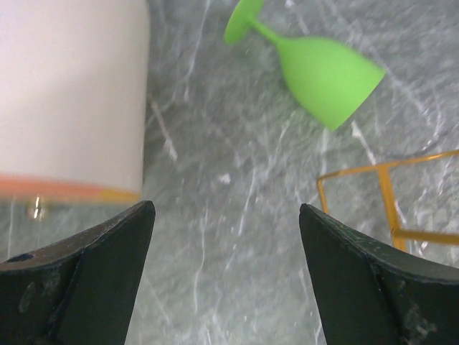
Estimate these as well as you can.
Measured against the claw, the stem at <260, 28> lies right.
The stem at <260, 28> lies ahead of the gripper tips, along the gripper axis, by 26 centimetres.
